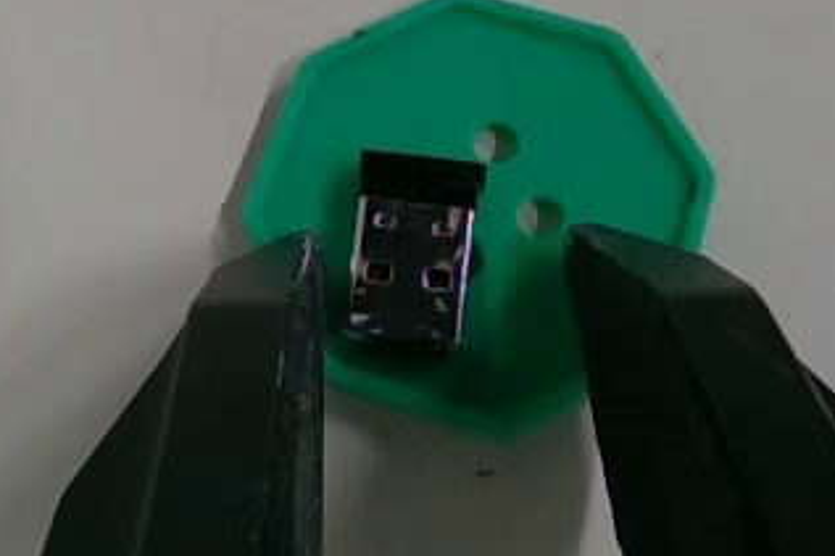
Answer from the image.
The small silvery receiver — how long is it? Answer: roughly 2 centimetres
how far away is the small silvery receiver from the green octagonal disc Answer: roughly 1 centimetre
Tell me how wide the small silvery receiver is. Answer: roughly 1 centimetre
